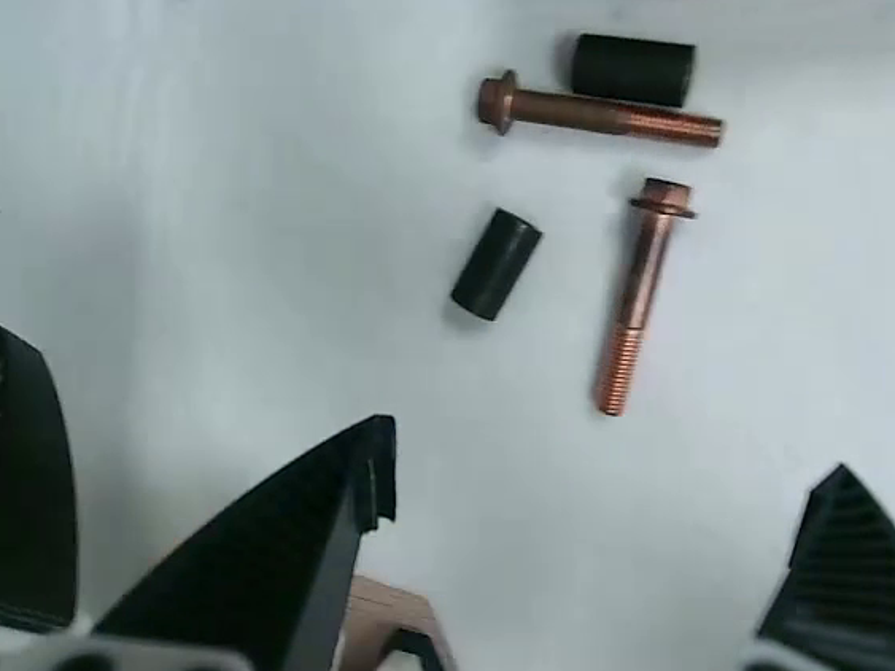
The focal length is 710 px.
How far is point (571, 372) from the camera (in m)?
0.238
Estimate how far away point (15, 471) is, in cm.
14.5
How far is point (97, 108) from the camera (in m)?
0.301
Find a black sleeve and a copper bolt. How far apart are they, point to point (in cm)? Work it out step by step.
Black sleeve: pixel (633, 67), depth ≈ 20.7 cm
Copper bolt: pixel (601, 113), depth ≈ 21.7 cm
Difference in the image plane ≈ 1.2 cm
Depth difference = 21.7 - 20.7 = 1.0 cm
Distance = √(difference in the image plane² + depth difference²) = √(1.2² + 1.0²) = 1.6 cm
